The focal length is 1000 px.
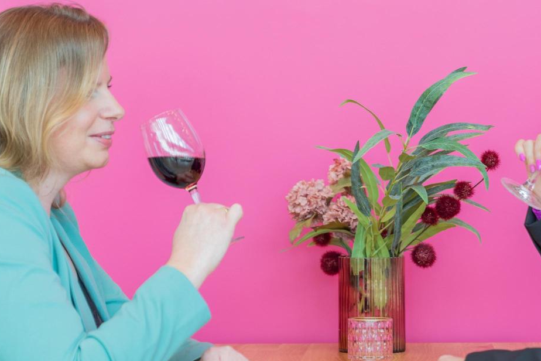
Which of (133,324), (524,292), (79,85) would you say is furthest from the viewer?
(524,292)

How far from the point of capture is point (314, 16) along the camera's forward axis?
2115 mm

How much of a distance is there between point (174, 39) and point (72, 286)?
0.82m

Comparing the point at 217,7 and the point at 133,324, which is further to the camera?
the point at 217,7

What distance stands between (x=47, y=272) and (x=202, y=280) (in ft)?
0.66

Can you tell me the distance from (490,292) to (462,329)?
98 mm

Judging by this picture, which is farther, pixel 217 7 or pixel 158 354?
pixel 217 7

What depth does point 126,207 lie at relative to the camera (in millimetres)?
2168

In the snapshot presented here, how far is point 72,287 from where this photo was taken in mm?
1477

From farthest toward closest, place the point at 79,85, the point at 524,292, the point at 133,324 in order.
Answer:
the point at 524,292
the point at 79,85
the point at 133,324

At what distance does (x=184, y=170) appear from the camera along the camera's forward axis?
153cm

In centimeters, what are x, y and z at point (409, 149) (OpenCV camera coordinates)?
(28, -6, 202)

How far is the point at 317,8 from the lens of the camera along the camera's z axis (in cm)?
211

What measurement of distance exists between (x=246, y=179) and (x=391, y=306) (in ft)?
1.64

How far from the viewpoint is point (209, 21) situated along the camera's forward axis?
214 centimetres

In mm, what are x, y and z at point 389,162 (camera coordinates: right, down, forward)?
(243, -37, 2054)

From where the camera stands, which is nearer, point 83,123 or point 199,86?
point 83,123

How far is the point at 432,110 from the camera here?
2.06 metres

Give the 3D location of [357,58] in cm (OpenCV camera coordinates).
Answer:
(18, -26, 210)

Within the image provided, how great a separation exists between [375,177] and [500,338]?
0.50 metres

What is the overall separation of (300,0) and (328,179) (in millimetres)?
436

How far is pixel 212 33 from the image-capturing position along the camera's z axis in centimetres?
214

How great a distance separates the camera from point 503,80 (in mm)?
2066
